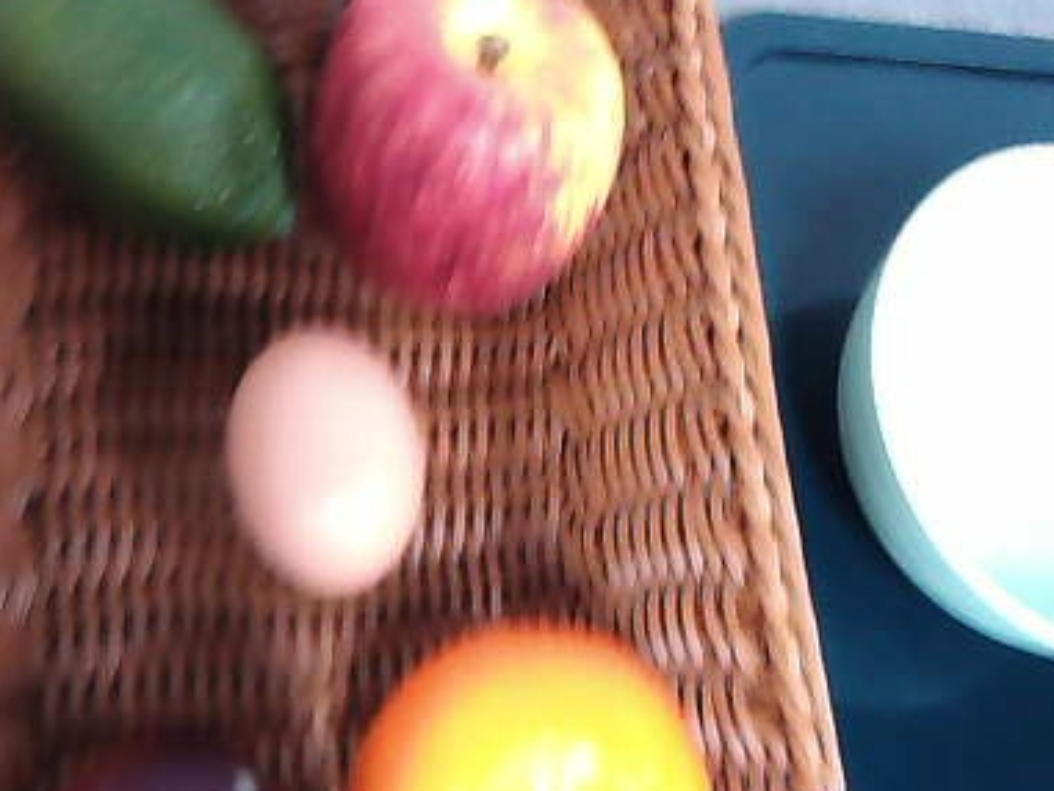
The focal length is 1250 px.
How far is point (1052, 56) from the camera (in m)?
0.416
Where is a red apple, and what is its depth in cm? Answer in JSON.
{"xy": [468, 128], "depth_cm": 26.1}
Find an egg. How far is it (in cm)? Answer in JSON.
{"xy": [322, 460], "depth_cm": 26.8}
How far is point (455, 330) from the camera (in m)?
0.329
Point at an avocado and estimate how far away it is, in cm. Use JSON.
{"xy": [120, 67], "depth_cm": 25.9}
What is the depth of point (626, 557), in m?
0.311
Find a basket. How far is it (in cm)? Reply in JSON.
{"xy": [728, 471], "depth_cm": 29.1}
